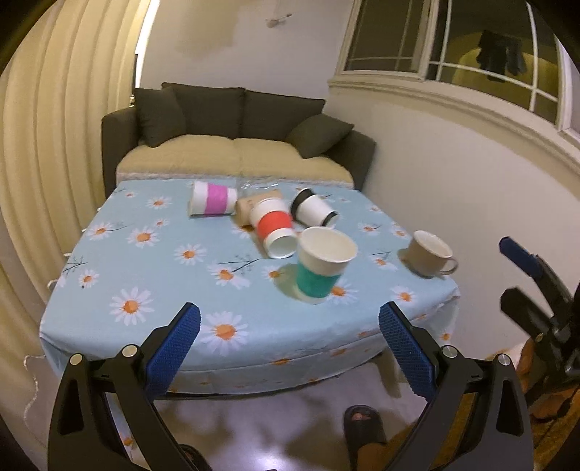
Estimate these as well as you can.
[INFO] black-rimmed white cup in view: Y
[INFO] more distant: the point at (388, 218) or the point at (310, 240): the point at (388, 218)
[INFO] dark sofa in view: Y
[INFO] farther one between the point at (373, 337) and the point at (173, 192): the point at (173, 192)
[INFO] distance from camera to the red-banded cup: 35.8 cm
